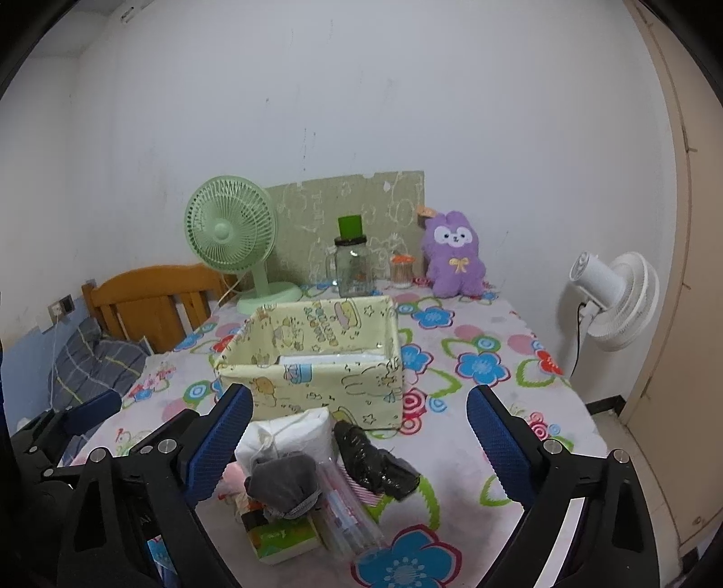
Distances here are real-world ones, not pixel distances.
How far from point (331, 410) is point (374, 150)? Approximately 23.7 inches
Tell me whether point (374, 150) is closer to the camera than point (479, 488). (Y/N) N
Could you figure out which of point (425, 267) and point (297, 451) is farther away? Point (425, 267)
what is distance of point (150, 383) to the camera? Approximately 15.3 inches
